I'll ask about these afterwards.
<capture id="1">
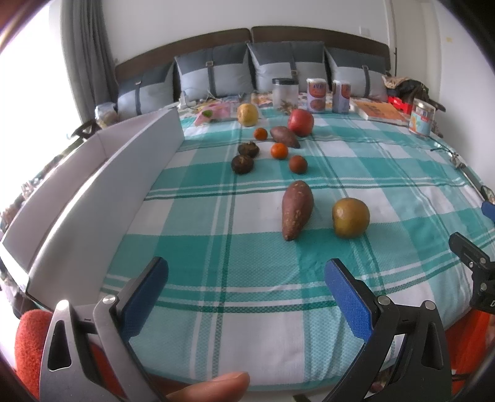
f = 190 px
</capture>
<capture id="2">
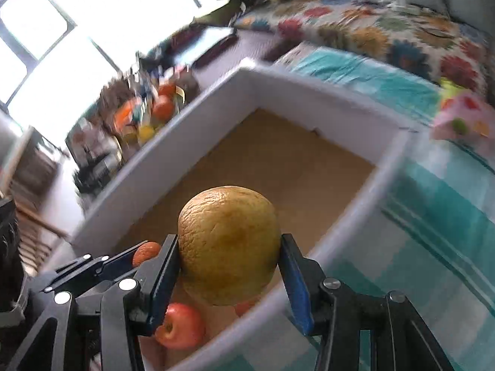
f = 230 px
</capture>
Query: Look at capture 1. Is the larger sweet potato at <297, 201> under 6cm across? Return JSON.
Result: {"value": true}
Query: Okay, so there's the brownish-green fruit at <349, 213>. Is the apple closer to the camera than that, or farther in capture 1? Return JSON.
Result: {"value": "farther"}
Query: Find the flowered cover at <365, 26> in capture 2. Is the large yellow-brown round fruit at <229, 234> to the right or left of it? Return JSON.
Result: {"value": "left"}
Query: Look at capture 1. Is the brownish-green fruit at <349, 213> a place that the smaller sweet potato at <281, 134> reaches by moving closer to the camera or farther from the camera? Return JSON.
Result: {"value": "closer"}
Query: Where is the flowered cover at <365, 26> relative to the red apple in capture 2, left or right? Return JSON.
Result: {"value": "right"}
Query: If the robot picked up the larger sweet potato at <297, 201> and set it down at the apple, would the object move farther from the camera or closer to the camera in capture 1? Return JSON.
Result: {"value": "farther"}
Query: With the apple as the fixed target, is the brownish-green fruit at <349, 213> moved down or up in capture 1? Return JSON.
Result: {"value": "up"}
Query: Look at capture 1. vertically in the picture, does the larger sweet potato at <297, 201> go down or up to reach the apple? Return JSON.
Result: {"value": "up"}
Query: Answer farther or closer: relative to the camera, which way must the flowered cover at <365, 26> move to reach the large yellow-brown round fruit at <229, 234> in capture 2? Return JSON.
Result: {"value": "closer"}
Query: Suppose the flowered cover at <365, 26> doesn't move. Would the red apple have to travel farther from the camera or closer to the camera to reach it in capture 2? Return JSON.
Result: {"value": "farther"}
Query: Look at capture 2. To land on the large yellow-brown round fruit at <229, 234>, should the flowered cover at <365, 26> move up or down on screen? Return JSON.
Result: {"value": "down"}
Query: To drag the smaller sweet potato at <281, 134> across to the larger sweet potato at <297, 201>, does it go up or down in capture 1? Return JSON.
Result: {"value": "down"}
